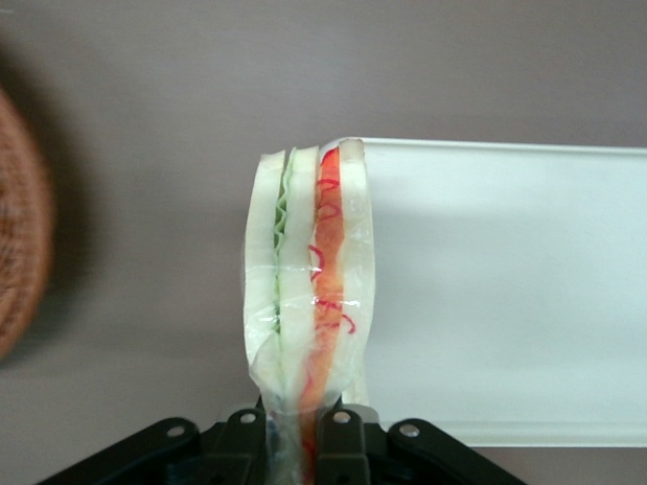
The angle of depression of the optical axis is 76°.
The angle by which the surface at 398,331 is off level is 0°.
